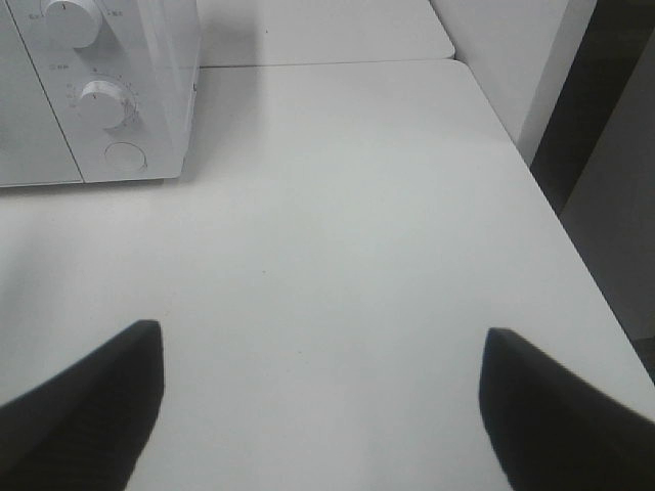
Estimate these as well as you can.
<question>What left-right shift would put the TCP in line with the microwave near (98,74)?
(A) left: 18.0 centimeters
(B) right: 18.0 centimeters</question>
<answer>(A) left: 18.0 centimeters</answer>
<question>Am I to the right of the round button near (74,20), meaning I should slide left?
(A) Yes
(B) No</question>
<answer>(A) Yes</answer>
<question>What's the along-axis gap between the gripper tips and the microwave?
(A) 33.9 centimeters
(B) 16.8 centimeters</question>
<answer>(A) 33.9 centimeters</answer>
